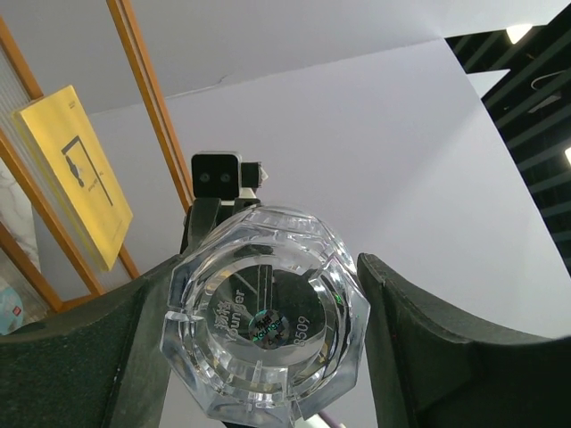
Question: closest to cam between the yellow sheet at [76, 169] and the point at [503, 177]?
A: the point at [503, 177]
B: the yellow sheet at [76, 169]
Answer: B

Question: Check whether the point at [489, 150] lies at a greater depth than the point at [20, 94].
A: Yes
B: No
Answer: A

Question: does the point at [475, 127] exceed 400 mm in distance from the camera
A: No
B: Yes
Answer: B

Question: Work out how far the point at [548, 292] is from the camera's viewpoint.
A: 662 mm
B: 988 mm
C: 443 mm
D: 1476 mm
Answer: A

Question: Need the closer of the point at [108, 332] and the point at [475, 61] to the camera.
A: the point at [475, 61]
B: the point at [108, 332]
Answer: B

